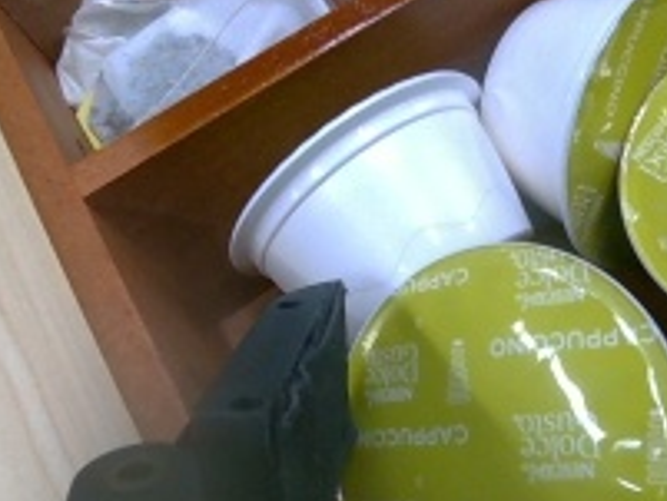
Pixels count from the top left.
1. Find the depth of the point at <326, 223>. (Unit: cm) No need to be exact.
11 cm.
2. Between the point at <18, 217> and the point at <31, 131>, which is at greater depth?
That would be the point at <18, 217>.
3. Work out how far the point at <509, 492> is from the camera's viewpoint. (Unit: cm) No need to be exact.
Somewhere near 9 cm.
4. How far off is the point at <154, 423> from the point at <18, 217>, in cm? No need to be exact.
It's about 11 cm.
5. What's the straight distance from the point at <326, 223> over to the point at <595, 51>, in cm? No need to be exact.
Somewhere around 5 cm.
